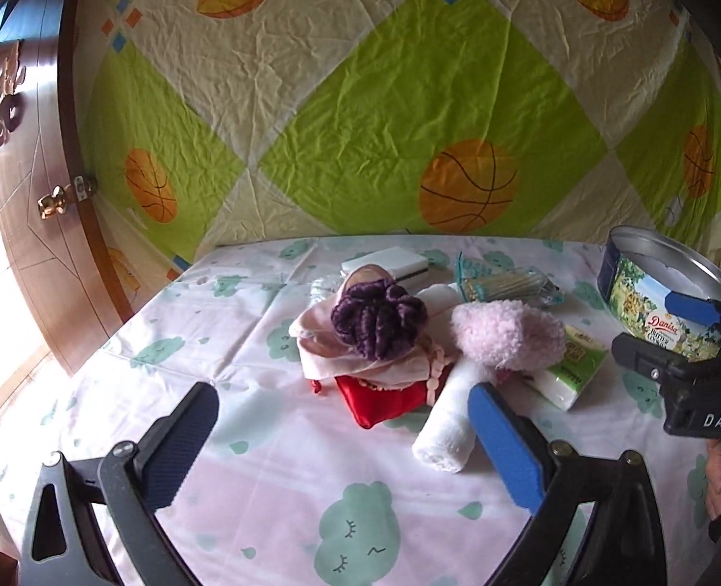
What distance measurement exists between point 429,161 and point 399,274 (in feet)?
0.561

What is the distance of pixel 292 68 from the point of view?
311mm

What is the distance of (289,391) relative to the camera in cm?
21.1

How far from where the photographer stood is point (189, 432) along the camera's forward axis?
8.0 centimetres

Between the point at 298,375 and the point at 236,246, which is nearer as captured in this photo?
the point at 298,375

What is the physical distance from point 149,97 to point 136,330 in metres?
0.396

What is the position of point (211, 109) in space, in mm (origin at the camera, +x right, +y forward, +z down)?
(-220, 350, -280)

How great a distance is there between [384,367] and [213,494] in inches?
5.43

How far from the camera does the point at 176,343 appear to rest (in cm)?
27.1

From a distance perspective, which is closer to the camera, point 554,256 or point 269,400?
point 269,400

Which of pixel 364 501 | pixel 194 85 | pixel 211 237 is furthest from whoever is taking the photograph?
pixel 211 237

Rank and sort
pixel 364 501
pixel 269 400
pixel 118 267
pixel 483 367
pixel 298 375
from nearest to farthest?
pixel 364 501 < pixel 483 367 < pixel 269 400 < pixel 298 375 < pixel 118 267

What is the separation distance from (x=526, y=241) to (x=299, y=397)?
0.402 m

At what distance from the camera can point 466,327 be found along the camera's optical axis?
0.172 m

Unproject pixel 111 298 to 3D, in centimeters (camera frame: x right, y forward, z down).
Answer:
(-56.1, 50.5, 0.9)

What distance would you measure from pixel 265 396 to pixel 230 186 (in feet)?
1.172

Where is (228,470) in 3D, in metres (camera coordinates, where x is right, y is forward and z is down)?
(-0.084, 0.154, 0.115)

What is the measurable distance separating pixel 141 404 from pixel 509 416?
27.1cm

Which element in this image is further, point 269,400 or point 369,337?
point 269,400

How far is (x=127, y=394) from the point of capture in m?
0.206

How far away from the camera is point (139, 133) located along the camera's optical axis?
1.227ft

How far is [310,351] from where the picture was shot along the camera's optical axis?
7.54 inches

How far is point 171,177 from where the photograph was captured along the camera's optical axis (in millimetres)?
426
